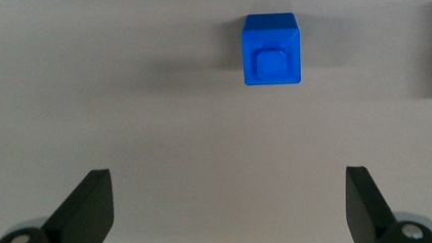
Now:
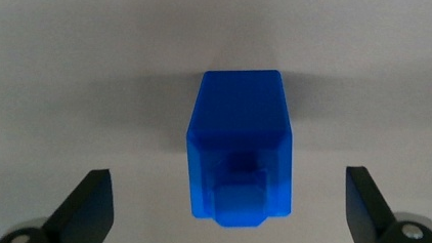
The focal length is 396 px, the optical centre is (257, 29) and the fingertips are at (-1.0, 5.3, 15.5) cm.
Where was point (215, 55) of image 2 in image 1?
[252, 4]
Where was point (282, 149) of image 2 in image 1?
[294, 38]
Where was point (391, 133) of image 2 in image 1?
[367, 54]
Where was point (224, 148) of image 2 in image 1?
[261, 39]
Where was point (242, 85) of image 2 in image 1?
[270, 18]
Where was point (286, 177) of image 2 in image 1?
[296, 55]
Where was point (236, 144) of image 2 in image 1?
[268, 37]
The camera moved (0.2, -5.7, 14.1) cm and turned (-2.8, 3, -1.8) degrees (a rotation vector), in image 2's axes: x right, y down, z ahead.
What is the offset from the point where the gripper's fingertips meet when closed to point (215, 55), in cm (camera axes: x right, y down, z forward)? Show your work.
Same point in image 1: (252, 4)
Lens distortion: small
Without the rotation = (252, 4) rotated by (2.8, -3, 1.8) degrees = (232, -16)
Disparity in y = -16 - 55 = -71 px
Pixels from centre = -16 - 29 = -45 px
Depth = (focal length × move down - pixels from centre × move ahead) / disparity = (396 × (-5.7) - (-45) × 14.1) / (-71) = (-2257.2 - (-634.5)) / (-71) = -1622.7 / (-71) = 22.9 cm
Right of the camera = (x - centre x) × depth / focal length = (215 - 257) × 22.9 / 396 = -2.4 cm
Down from the camera = (y - centre y) × depth / focal length = (55 - 29) × 22.9 / 396 = 1.5 cm
From the fingertips = (right, down, depth) - fingertips = (-2.4, 1.5, 22.9) - (-1.0, 5.3, 15.5) = (-1.4, -3.8, 7.4) cm
If I closed now, would that point be between the fingertips? no
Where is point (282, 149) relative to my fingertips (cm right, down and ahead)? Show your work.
Same point in image 1: (294, 38)
Lens distortion: small
Without the rotation = (294, 38) rotated by (2.8, -3, 1.8) degrees = (273, 19)
Disparity in y = 19 - 149 = -130 px
Pixels from centre = 19 - 29 = -10 px
Depth = (focal length × move down - pixels from centre × move ahead) / disparity = (396 × (-5.7) - (-10) × 14.1) / (-130) = (-2257.2 - (-141)) / (-130) = -2116.2 / (-130) = 16.3 cm
Right of the camera = (x - centre x) × depth / focal length = (282 - 257) × 16.3 / 396 = 1.0 cm
Down from the camera = (y - centre y) × depth / focal length = (149 - 29) × 16.3 / 396 = 4.9 cm
From the fingertips = (right, down, depth) - fingertips = (1.0, 4.9, 16.3) - (-1.0, 5.3, 15.5) = (2.0, -0.4, 0.8) cm
If I closed now, would that point be between the fingertips? maybe
